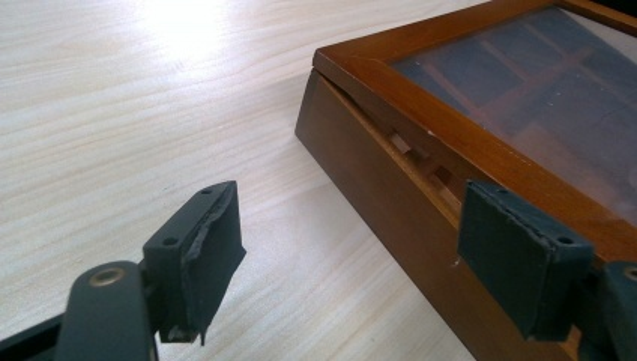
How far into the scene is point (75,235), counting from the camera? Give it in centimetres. 14.6 centimetres.
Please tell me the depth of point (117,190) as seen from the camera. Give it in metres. 0.161 metres.
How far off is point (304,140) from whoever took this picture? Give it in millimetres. 200 millimetres.
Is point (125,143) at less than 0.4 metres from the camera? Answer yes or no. Yes.
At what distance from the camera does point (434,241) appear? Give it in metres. 0.148 metres.
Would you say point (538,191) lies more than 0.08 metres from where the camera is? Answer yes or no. Yes.
